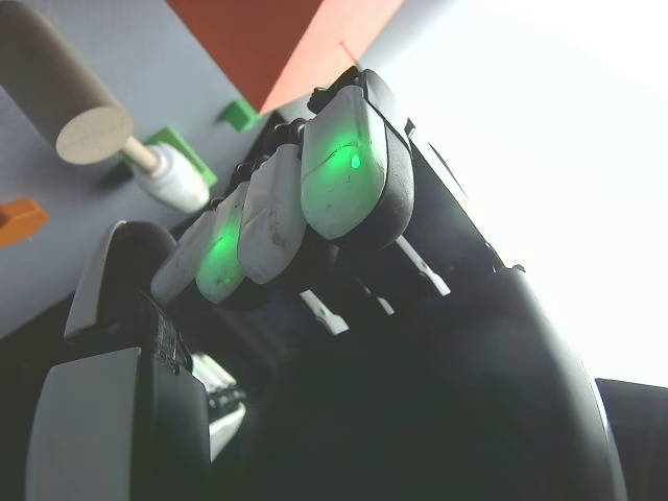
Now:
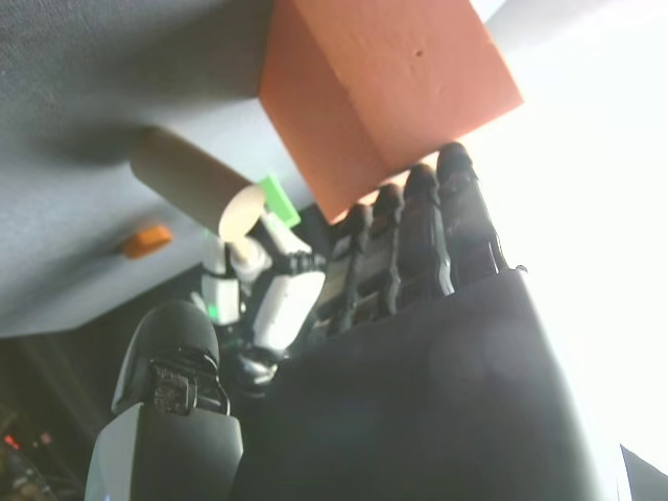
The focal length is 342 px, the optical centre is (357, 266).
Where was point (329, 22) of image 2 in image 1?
out of view
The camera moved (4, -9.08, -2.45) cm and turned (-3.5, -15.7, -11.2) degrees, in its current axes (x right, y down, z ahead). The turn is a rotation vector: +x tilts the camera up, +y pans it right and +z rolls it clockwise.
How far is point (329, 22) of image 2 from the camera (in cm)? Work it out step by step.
In image 1: out of view, so can't triangulate
Estimated depth ≈ 17.6 cm
